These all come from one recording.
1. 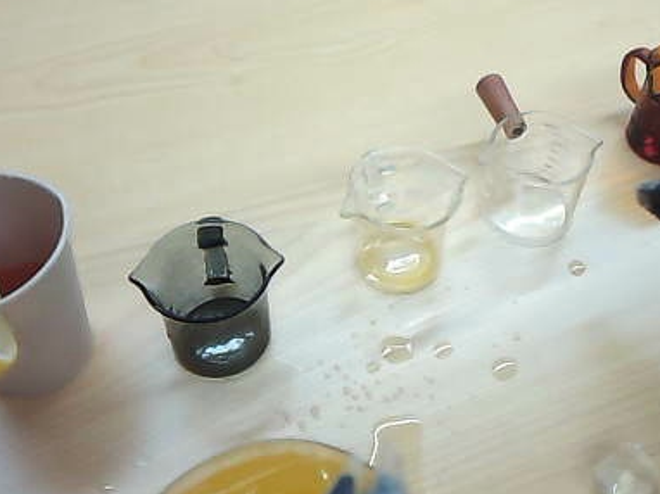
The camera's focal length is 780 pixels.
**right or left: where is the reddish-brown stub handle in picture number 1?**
right

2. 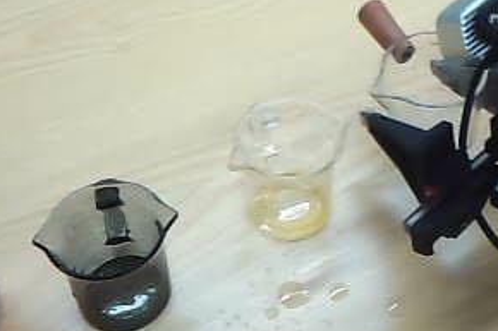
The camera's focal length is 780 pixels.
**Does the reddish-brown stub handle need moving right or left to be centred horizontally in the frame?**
left

